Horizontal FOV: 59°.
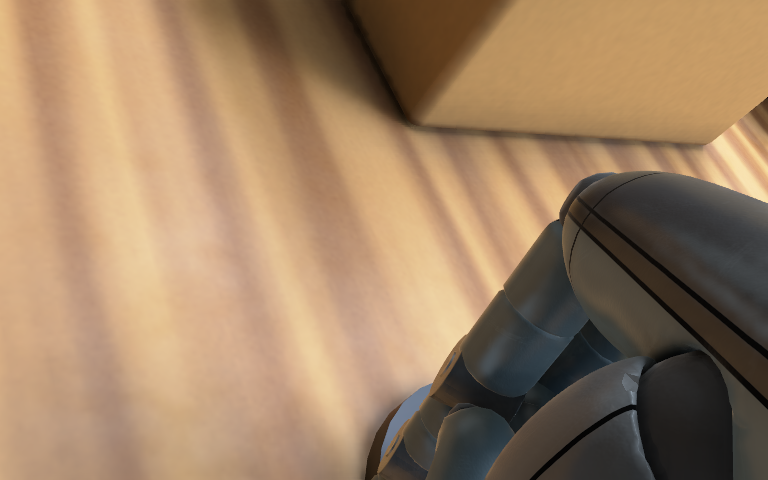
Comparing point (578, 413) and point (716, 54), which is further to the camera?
point (716, 54)

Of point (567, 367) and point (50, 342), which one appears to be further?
point (50, 342)

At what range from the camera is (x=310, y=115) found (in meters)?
0.319

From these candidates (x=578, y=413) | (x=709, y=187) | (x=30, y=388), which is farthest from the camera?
(x=30, y=388)

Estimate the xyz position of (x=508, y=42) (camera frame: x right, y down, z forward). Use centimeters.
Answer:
(5.9, -9.4, 32.0)

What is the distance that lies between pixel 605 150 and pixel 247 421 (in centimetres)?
33.0

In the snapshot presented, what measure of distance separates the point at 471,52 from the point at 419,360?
14.8 cm

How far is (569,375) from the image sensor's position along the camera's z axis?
17.4 centimetres

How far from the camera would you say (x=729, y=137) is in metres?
0.592

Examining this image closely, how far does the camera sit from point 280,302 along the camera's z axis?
0.248 m

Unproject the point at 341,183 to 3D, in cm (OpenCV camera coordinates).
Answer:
(-1.9, -2.5, 30.3)

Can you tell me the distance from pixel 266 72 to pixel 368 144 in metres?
0.059

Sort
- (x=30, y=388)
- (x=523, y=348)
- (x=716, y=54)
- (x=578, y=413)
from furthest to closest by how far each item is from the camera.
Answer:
(x=716, y=54)
(x=30, y=388)
(x=523, y=348)
(x=578, y=413)

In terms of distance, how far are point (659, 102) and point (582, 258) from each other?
0.361 m

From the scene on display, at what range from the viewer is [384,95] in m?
0.360

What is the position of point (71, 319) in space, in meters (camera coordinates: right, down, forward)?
(-0.095, 0.024, 0.205)

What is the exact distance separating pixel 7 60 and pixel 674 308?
250mm

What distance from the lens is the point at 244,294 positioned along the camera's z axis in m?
0.242

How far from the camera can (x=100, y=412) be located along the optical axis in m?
0.194

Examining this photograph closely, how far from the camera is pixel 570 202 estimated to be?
0.146 m

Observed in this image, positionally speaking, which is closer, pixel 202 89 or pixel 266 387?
pixel 266 387

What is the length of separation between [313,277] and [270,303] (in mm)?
24

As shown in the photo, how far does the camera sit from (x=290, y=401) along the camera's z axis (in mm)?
227
